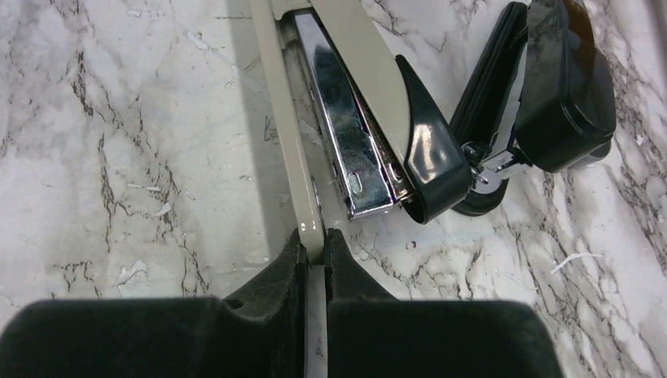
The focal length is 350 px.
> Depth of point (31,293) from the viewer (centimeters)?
approx. 12.2 centimeters
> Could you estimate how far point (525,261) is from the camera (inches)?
approx. 7.3 inches
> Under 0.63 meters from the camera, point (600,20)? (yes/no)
yes
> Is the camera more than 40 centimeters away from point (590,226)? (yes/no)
no
